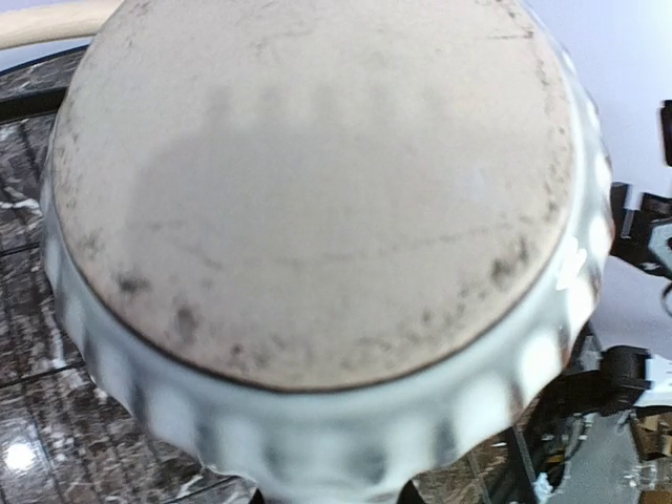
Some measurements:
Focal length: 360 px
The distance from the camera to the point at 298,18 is 6cm.
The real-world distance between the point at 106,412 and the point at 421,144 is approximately 28cm.
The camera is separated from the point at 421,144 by 5cm.
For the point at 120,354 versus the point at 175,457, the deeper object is the point at 175,457.
